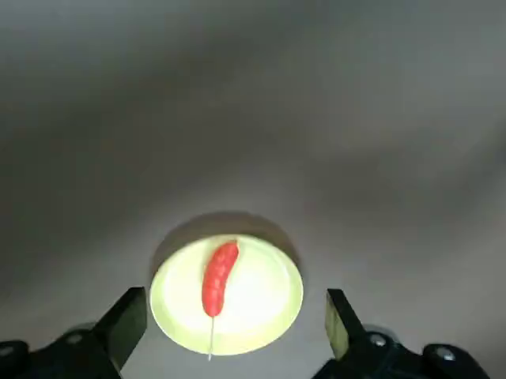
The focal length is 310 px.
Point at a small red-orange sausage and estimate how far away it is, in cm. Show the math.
Position in the image: (219, 279)
Endpoints: (204, 273), (227, 280)
Span in the image = sqrt((227 - 204)**2 + (280 - 273)**2) = 24 px
Physical span ~ 2.9 cm
Depth = focal length * physical span / span in the image = 310 * 2.9 / 24 = 37.5 cm
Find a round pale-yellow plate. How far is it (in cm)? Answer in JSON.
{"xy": [269, 297], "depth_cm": 40.8}
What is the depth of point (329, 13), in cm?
28.4
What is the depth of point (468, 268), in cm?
42.8
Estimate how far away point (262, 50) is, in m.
0.289
